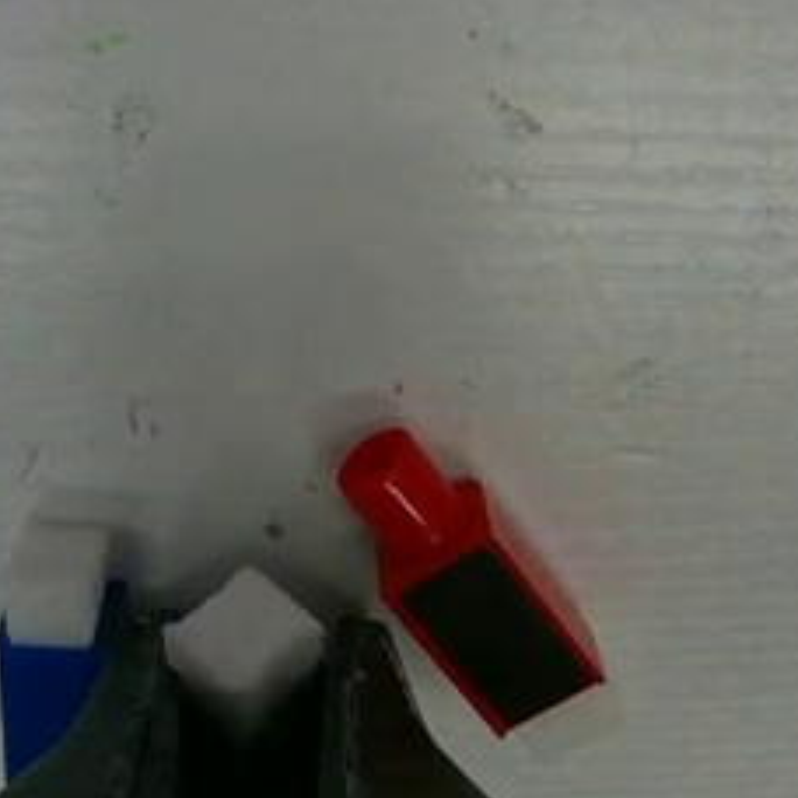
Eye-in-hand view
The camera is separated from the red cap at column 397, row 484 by 5.3 inches.
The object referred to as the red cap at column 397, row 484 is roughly 0.5 inches long.
